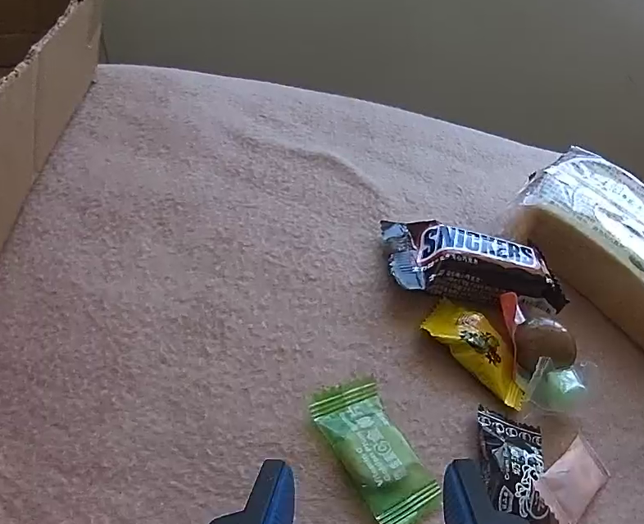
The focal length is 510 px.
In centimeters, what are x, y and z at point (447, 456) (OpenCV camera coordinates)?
(3.9, 6.0, 14.4)

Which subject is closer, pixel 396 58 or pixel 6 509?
pixel 6 509

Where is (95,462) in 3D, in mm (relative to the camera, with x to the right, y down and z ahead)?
(-60, 49, 114)

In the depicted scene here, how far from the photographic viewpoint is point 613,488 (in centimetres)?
15.0

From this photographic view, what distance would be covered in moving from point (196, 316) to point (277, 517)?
0.08m

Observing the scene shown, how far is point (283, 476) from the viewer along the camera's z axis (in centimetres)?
10.6

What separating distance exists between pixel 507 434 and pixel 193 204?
0.461 ft

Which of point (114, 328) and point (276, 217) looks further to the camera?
point (276, 217)

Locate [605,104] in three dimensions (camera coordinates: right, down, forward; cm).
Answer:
(47.1, -28.9, 73.6)

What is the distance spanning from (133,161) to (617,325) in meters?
0.23

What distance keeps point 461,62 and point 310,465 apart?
680 mm

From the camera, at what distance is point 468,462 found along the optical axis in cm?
10.4

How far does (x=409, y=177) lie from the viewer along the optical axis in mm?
242

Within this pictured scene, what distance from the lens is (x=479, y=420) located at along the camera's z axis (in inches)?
5.97

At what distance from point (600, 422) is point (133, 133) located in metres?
0.23

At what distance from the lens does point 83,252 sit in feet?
0.52

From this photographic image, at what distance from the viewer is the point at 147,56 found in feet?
2.01

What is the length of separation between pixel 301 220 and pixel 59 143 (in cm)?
11.2

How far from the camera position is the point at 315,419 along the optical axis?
0.14 meters

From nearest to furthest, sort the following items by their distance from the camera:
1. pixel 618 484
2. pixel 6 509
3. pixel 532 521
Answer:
pixel 6 509 → pixel 532 521 → pixel 618 484

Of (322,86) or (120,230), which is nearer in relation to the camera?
(120,230)

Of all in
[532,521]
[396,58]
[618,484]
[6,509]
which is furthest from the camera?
[396,58]

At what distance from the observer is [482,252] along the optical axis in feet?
0.61
